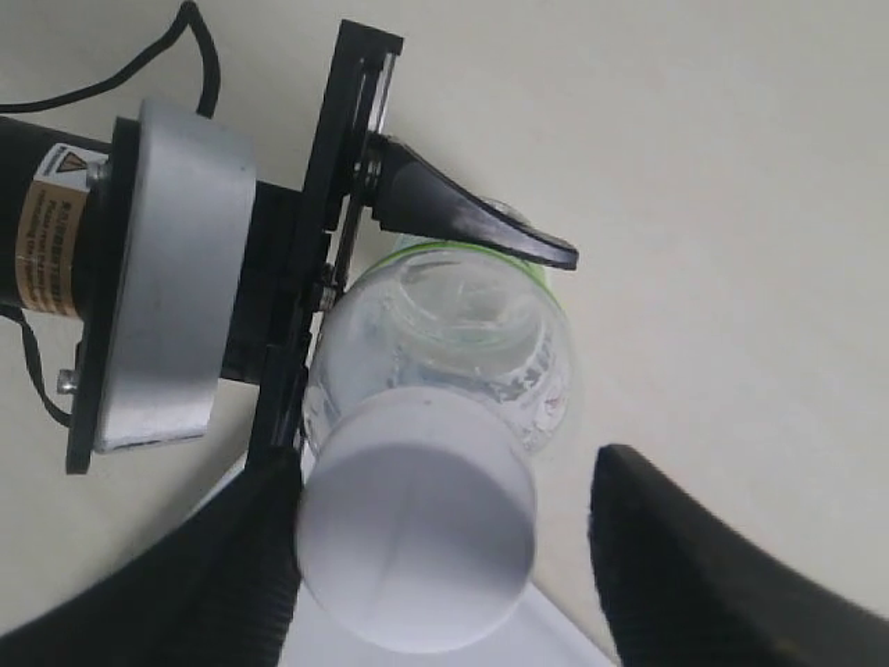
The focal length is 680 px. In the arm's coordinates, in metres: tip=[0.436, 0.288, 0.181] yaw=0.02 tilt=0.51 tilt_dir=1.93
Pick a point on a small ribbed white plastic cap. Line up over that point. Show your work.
Small ribbed white plastic cap: at (418, 534)
Where the gripper would land: (451, 496)
Gap right in the image ≈ 0.000 m
Gap up in the image ≈ -0.001 m
Image right, in the arm's axes = (cos(yaw), sin(yaw)) = (cos(0.02), sin(0.02)) = (1.000, 0.020)
Image up, in the arm's axes = (-sin(yaw), cos(yaw)) = (-0.020, 1.000)
Move = gap right × image right + gap up × image up = 0.000 × (1.000, 0.020) + (-0.001) × (-0.020, 1.000) = (0.000, -0.001) m
New position = tip + move = (0.436, 0.288) + (0.000, -0.001) = (0.436, 0.287) m
Distance to move = √(0.000² + (-0.001)²) = 0.001 m
Lined up already (within 0.02 m)? 0.001 < 0.02, so yes
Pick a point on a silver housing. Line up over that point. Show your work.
Silver housing: at (160, 278)
Where the gripper would land: (451, 496)
Gap right in the image ≈ -0.054 m
Gap up in the image ≈ 0.038 m
Image right, in the arm's axes = (cos(yaw), sin(yaw)) = (cos(0.02), sin(0.02)) = (1.000, 0.020)
Image up, in the arm's axes = (-sin(yaw), cos(yaw)) = (-0.020, 1.000)
Move = gap right × image right + gap up × image up = -0.054 × (1.000, 0.020) + 0.038 × (-0.020, 1.000) = (-0.055, 0.037) m
New position = tip + move = (0.436, 0.288) + (-0.055, 0.037) = (0.381, 0.325) m
Distance to move = √((-0.055)² + 0.037²) = 0.066 m
Lined up already (within 0.02 m)? 0.066 ≥ 0.02, so no
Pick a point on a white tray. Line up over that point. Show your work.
White tray: at (563, 646)
Where the gripper would land: (451, 496)
Gap right in the image ≈ 0.020 m
Gap up in the image ≈ -0.091 m
Image right, in the arm's axes = (cos(yaw), sin(yaw)) = (cos(0.02), sin(0.02)) = (1.000, 0.020)
Image up, in the arm's axes = (-sin(yaw), cos(yaw)) = (-0.020, 1.000)
Move = gap right × image right + gap up × image up = 0.020 × (1.000, 0.020) + (-0.091) × (-0.020, 1.000) = (0.022, -0.091) m
New position = tip + move = (0.436, 0.288) + (0.022, -0.091) = (0.458, 0.197) m
Distance to move = √(0.022² + (-0.091)²) = 0.094 m
Lined up already (within 0.02 m)? 0.094 ≥ 0.02, so no
